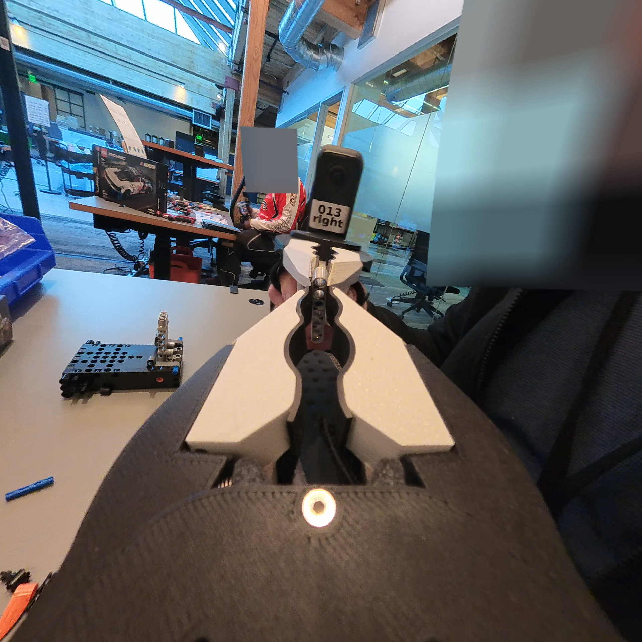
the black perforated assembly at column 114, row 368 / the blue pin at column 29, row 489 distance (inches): 4.7
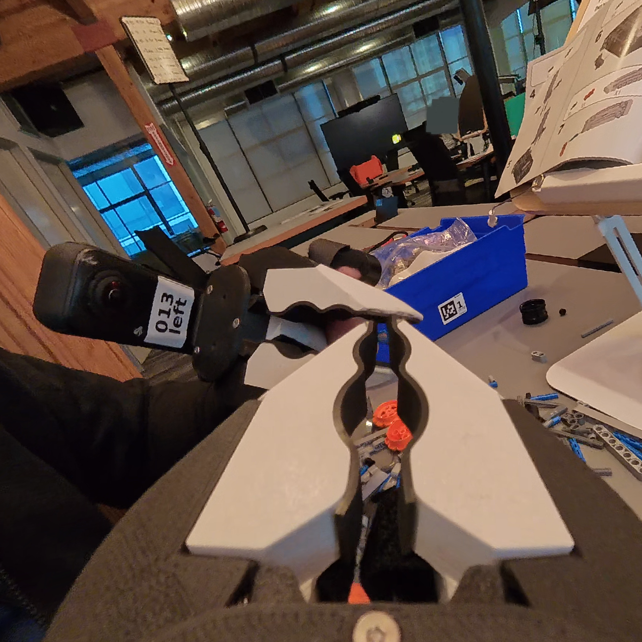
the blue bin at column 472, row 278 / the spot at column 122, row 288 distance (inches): 16.7
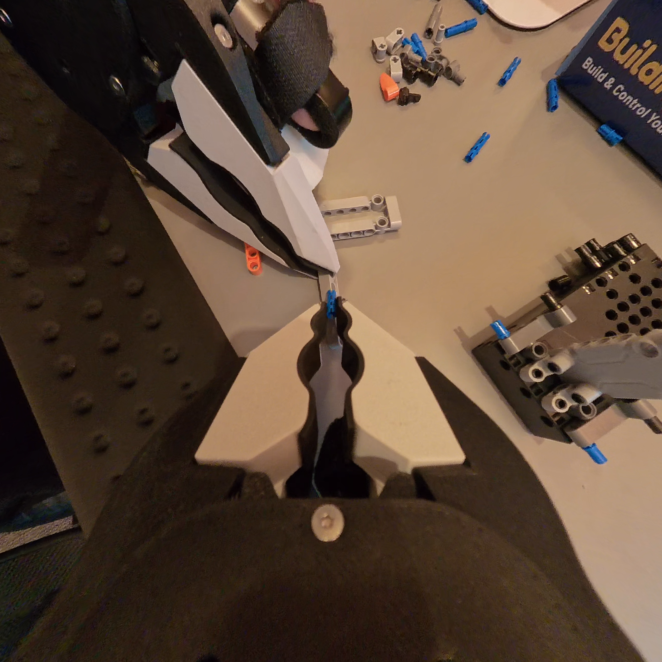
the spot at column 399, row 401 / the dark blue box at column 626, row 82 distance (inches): 9.8
